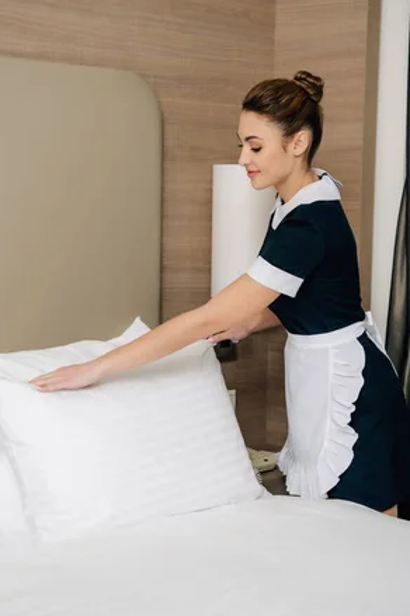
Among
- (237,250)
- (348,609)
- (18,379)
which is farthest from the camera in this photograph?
(237,250)

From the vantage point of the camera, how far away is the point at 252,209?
122 inches

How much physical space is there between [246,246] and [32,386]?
38.2 inches

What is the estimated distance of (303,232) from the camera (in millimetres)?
2509

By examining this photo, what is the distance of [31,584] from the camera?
204 cm

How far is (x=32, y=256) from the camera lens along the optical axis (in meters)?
2.72

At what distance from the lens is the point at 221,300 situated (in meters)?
2.46

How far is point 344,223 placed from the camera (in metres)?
2.59

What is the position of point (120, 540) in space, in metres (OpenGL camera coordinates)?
(-0.18, -0.49, -2.25)

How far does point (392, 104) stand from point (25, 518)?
178 cm

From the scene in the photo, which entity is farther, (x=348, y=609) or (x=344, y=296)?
(x=344, y=296)

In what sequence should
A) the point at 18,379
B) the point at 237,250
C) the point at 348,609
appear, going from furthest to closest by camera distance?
the point at 237,250 > the point at 18,379 > the point at 348,609

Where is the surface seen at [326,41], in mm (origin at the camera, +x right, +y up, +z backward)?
(387, 850, -3388)

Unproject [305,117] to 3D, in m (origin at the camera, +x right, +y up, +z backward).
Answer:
(0.25, 0.47, -2.64)

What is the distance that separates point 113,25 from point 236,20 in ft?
1.73

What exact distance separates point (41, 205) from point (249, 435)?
123 centimetres

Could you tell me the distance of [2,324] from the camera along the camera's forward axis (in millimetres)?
2655

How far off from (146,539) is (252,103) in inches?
43.0

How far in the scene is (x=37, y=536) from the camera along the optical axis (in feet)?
7.44

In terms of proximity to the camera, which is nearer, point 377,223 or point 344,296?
point 344,296

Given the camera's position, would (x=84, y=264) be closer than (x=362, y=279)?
Yes

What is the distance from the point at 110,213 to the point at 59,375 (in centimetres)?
67

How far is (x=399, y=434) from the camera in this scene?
2.71 m
